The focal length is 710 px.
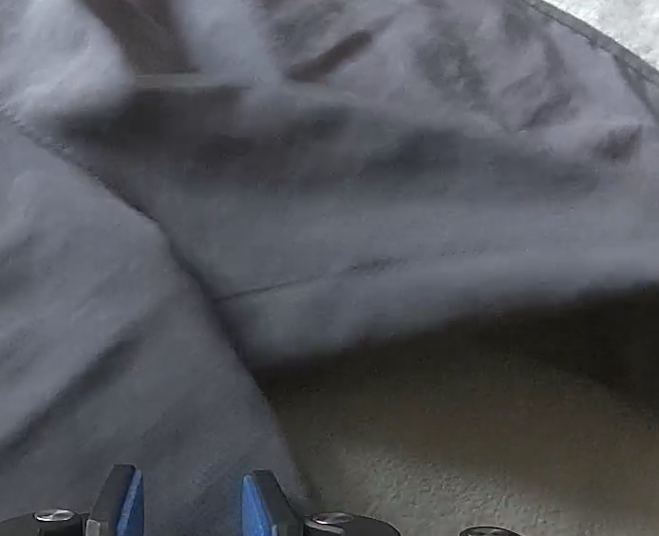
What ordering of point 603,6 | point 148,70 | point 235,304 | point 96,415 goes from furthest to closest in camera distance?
1. point 603,6
2. point 148,70
3. point 235,304
4. point 96,415

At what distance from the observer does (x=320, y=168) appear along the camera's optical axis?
0.24 meters

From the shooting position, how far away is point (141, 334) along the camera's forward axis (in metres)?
0.19

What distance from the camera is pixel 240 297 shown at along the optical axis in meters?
0.21

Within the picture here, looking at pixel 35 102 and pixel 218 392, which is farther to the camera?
pixel 35 102

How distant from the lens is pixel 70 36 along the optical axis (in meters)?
0.24

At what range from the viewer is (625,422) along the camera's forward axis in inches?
8.77

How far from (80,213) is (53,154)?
0.085ft

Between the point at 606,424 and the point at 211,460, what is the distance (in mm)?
132

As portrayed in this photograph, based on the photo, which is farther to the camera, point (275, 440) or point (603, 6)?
point (603, 6)

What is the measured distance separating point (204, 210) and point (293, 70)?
0.08 m

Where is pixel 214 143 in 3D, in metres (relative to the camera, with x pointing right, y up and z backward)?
(-0.038, 0.042, -0.236)

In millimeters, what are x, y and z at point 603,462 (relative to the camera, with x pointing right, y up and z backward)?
(90, -60, -211)

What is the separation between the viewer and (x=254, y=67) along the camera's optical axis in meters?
0.27

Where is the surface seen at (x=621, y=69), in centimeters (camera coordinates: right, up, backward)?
(15.9, 10.5, -34.7)

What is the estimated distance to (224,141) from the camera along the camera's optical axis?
0.780 feet

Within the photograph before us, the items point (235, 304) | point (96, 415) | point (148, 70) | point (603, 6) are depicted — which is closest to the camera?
point (96, 415)

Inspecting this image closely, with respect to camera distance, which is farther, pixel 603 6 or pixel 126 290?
pixel 603 6

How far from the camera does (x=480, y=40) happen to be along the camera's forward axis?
32.2 centimetres

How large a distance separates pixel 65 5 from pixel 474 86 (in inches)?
6.77

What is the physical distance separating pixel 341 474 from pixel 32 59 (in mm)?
177

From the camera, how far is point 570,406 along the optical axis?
0.22 meters

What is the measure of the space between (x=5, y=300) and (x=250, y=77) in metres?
0.13
